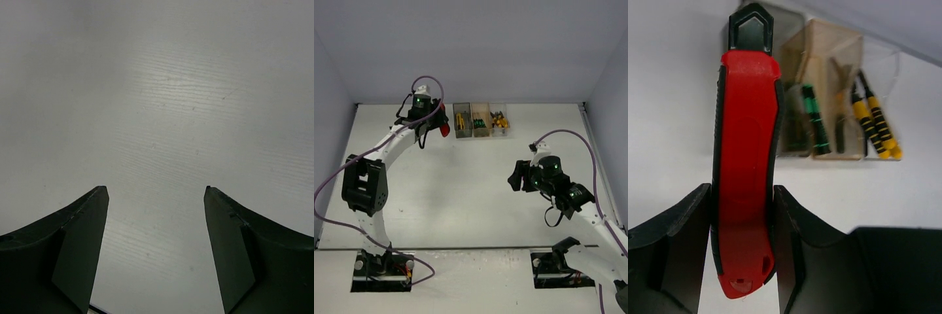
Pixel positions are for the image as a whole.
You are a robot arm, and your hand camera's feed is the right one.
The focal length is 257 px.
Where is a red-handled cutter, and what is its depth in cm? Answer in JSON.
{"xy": [745, 170], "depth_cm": 12.1}
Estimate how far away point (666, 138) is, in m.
0.274
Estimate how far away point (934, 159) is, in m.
0.507
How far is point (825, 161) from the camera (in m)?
0.376
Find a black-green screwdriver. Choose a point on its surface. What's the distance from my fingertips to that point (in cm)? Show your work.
Where the fingertips would meet: at (740, 190), depth ≈ 14.9 cm
Black-green screwdriver: at (815, 121), depth ≈ 35.1 cm
Ahead = object depth - fingertip depth = 35.1 - 14.9 = 20.2 cm
Right of the fingertips ≈ 9.5 cm
Down from the fingertips ≈ -7.2 cm
Straight-line distance = sqrt(ahead^2 + right^2 + down^2) = sqrt(20.2^2 + 9.5^2 + (-7.2)^2) = 23.5 cm
